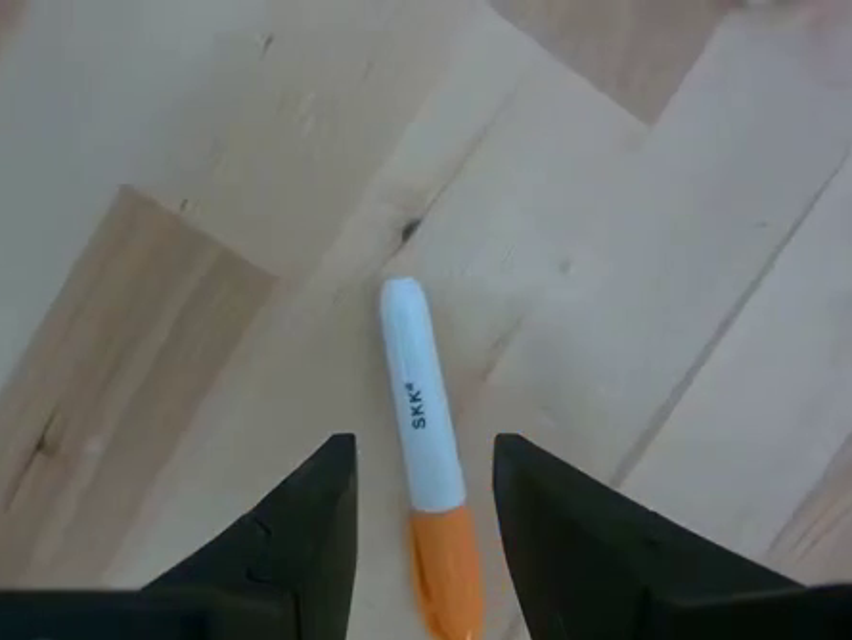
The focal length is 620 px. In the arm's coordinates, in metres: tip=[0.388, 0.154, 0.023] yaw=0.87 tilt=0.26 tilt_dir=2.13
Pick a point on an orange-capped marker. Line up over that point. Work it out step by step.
Orange-capped marker: at (426, 478)
Where the gripper would land: (403, 418)
Gap right in the image ≈ 0.005 m
Gap up in the image ≈ -0.014 m
Image right, in the arm's axes = (cos(yaw), sin(yaw)) = (cos(0.87), sin(0.87)) = (0.645, 0.764)
Image up, in the arm's axes = (-sin(yaw), cos(yaw)) = (-0.764, 0.645)
Move = gap right × image right + gap up × image up = 0.005 × (0.645, 0.764) + (-0.014) × (-0.764, 0.645) = (0.014, -0.005) m
New position = tip + move = (0.388, 0.154) + (0.014, -0.005) = (0.402, 0.149) m
Length of the move = √(0.014² + (-0.005)²) = 0.015 m
Already lined up (within 0.02 m)? 0.015 < 0.02, so yes
